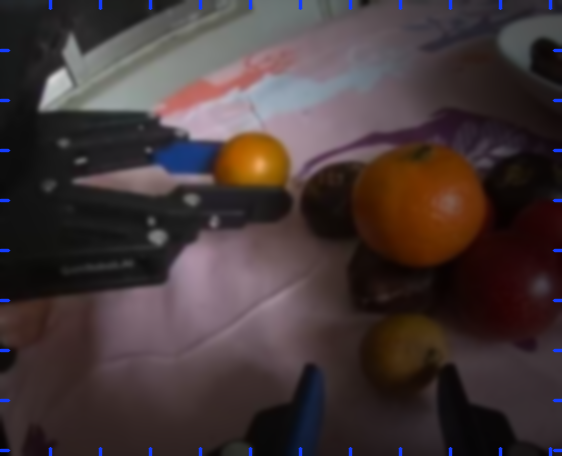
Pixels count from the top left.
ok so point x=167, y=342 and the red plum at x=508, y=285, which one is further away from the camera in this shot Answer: point x=167, y=342
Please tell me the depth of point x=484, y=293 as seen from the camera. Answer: 115 mm
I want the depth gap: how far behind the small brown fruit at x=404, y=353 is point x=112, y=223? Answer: 26 mm
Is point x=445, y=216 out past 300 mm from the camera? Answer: no
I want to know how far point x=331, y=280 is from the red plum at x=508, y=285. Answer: 82 mm
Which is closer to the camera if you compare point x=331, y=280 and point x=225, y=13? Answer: point x=331, y=280
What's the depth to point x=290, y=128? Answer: 307 mm
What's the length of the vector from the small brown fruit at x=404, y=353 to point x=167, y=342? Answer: 112 mm
